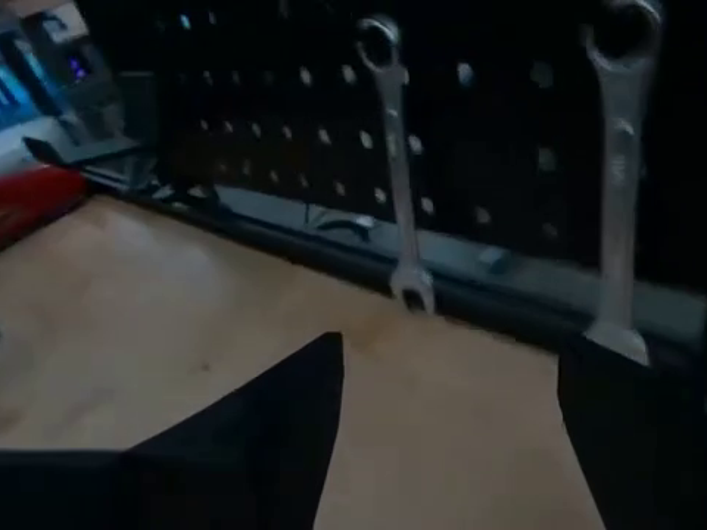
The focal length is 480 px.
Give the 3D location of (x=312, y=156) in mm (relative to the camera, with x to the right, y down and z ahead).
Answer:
(-23, -62, 279)

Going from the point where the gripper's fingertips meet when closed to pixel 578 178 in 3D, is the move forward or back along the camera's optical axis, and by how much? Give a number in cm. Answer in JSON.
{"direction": "forward", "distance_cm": 6.2}

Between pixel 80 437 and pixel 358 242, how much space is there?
183mm

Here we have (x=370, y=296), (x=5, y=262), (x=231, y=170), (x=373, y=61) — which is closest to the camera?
(x=373, y=61)

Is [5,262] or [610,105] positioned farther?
[5,262]

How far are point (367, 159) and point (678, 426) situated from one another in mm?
206

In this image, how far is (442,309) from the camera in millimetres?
245

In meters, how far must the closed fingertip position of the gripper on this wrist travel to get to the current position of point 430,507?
0.101

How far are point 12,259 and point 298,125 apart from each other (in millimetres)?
376

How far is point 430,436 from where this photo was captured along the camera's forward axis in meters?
0.201

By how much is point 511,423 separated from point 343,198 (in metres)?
0.154

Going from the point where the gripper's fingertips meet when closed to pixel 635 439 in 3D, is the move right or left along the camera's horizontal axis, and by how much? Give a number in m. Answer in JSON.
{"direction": "right", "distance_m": 0.021}

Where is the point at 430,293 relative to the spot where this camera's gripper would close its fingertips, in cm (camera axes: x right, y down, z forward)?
(1.8, -0.4, 13.4)

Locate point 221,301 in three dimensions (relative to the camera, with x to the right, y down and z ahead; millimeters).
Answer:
(-87, 24, 328)

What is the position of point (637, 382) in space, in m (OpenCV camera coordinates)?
(0.046, 0.019, 0.072)

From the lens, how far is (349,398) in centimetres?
23.0

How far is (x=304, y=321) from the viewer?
0.938 feet

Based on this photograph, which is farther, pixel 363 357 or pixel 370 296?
pixel 370 296

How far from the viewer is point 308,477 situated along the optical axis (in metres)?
0.081

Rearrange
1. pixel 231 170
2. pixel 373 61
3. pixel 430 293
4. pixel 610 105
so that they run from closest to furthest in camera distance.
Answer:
pixel 610 105, pixel 373 61, pixel 430 293, pixel 231 170

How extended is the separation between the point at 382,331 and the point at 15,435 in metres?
0.212

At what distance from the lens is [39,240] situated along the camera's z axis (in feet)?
1.678

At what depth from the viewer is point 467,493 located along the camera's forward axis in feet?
0.578

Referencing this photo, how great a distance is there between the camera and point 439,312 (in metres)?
0.247

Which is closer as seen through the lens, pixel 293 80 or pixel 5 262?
pixel 293 80

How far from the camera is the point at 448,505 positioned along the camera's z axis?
175mm

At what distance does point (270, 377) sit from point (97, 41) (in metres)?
0.394
